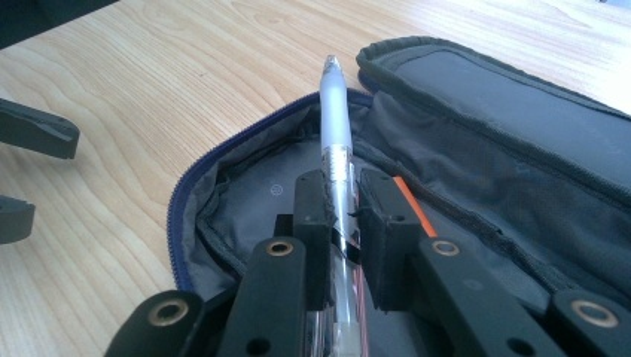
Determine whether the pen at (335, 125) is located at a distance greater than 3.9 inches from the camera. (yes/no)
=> yes
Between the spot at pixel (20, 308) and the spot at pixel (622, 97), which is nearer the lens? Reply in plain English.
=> The spot at pixel (20, 308) is closest.
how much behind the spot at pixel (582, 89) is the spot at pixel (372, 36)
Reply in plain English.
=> About 2.1 inches further away.
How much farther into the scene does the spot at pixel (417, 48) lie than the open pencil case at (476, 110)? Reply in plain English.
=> The spot at pixel (417, 48) is farther by 2.5 inches.
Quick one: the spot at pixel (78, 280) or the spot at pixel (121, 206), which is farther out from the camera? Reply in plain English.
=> I think the spot at pixel (121, 206).
